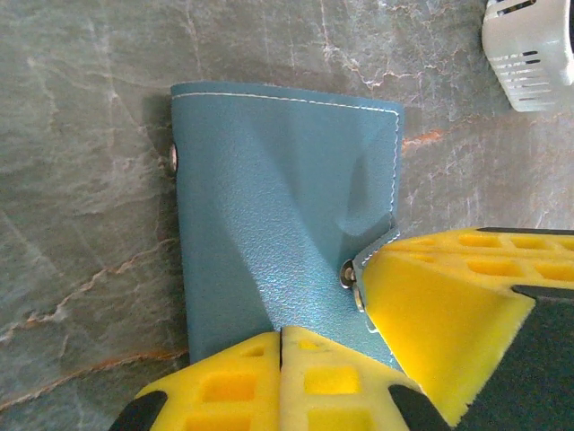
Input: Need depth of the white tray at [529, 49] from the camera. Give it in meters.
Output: Somewhere near 0.182m.
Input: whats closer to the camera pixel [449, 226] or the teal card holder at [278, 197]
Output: The teal card holder at [278, 197] is in front.
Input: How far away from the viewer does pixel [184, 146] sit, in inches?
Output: The camera is 3.0in from pixel [184, 146].
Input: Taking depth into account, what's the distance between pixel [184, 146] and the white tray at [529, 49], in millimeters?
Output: Somewhere around 197mm.
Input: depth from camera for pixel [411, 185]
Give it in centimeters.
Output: 16.2cm from the camera.
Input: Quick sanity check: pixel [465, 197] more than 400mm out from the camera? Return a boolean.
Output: false
